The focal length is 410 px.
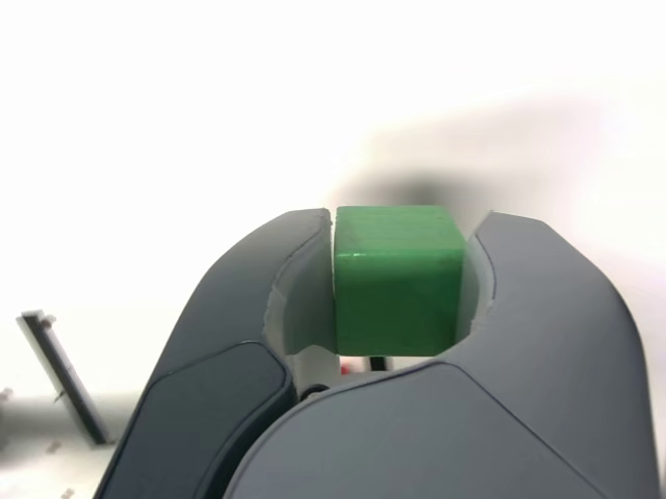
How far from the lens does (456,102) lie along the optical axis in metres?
0.241

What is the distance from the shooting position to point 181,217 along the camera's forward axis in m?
0.281

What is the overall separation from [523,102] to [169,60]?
0.212 m

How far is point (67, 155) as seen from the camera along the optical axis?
0.267 metres

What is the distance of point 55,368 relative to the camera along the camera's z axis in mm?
342

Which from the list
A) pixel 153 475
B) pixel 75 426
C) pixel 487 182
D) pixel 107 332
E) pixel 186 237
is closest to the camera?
pixel 153 475

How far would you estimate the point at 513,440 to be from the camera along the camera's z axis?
2.07 inches

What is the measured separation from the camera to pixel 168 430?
0.209 ft

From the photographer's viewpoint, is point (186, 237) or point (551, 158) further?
point (186, 237)

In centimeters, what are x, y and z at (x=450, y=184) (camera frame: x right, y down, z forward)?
(7.8, -4.2, 26.2)

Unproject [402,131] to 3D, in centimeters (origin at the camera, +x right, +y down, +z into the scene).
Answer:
(4.5, -7.3, 25.0)

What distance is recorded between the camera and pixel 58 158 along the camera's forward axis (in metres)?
0.268

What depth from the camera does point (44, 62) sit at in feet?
0.801

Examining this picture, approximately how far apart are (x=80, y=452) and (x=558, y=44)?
50.4 cm

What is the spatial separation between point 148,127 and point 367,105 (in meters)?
0.139

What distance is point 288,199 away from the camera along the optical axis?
10.68 inches

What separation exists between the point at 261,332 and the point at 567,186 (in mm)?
251

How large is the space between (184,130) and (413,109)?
0.470 feet

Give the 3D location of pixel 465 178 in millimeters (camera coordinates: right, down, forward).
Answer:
(87, -46, 260)

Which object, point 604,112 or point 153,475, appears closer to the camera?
point 153,475

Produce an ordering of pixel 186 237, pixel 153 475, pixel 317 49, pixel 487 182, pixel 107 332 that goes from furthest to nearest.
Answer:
pixel 107 332 → pixel 186 237 → pixel 487 182 → pixel 317 49 → pixel 153 475

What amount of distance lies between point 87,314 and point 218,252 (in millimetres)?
125

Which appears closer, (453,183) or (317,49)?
(317,49)
